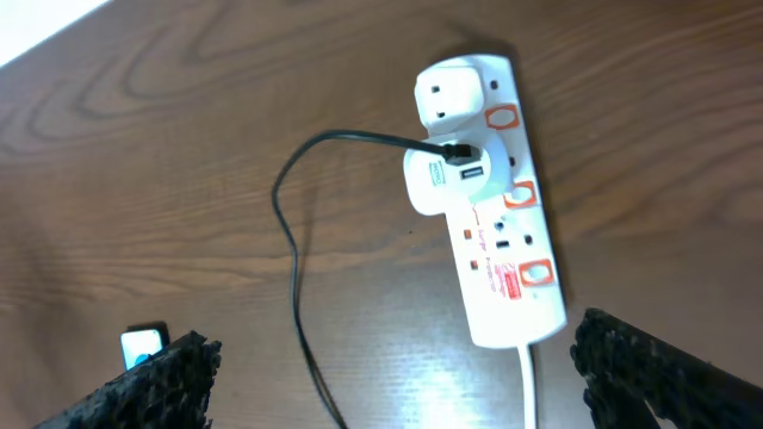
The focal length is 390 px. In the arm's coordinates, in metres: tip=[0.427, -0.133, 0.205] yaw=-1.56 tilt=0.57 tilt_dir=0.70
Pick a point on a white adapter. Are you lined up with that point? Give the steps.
White adapter: at (483, 192)
Going straight down, the gripper lands at: (481, 262)
Gap right in the picture ≈ 0.005 m
Gap up in the picture ≈ 0.048 m
Picture right, in the arm's axes = (cos(yaw), sin(yaw)) = (cos(-1.56), sin(-1.56)) = (0.011, -1.000)
Picture up, in the arm's axes = (-sin(yaw), cos(yaw)) = (1.000, 0.011)
Move = gap right · picture right + gap up · picture up = 0.005 · (0.011, -1.000) + 0.048 · (1.000, 0.011) = (0.048, -0.004) m
New position = tip + move = (0.427, -0.133) + (0.048, -0.004) = (0.475, -0.137) m
Length of the move = √(0.048² + (-0.004)²) = 0.048 m
Lined up (within 0.02 m)? 0.048 ≥ 0.02, so no
